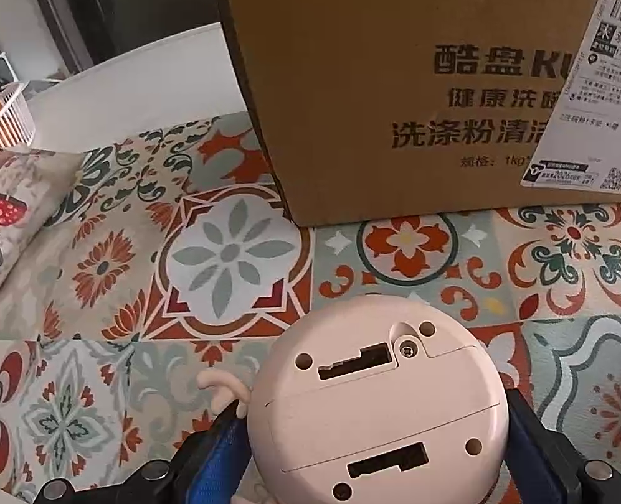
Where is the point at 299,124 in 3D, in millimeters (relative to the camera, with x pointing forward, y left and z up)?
(145, 6, 50)

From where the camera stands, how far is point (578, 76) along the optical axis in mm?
113

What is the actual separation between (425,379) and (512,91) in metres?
0.114

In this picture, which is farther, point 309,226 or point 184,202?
point 184,202

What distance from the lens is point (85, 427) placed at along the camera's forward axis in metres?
0.160

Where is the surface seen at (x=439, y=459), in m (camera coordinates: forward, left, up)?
(0.076, -0.029, -0.048)

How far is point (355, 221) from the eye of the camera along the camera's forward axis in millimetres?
194

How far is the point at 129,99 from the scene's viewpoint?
37.6 cm

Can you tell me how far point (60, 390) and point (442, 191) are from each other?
23.3 centimetres

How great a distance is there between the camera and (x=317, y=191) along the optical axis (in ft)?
0.579

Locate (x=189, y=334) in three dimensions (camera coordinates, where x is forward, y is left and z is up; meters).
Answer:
(0.179, 0.060, -0.039)

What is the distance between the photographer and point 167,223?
230 mm

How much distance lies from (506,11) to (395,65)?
0.146ft

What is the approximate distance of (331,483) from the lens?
7.5 cm

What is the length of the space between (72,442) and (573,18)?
0.290 m

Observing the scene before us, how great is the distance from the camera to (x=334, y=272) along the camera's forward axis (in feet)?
0.601

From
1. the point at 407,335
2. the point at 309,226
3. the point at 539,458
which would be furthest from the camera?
the point at 309,226

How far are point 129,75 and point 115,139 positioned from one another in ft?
0.590

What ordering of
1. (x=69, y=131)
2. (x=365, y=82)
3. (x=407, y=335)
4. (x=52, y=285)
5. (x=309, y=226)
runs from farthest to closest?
1. (x=69, y=131)
2. (x=52, y=285)
3. (x=309, y=226)
4. (x=365, y=82)
5. (x=407, y=335)

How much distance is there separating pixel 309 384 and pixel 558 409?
0.358 ft

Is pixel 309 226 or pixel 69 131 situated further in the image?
pixel 69 131

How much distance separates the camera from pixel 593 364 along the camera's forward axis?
0.128 metres

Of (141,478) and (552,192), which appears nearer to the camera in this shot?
(141,478)
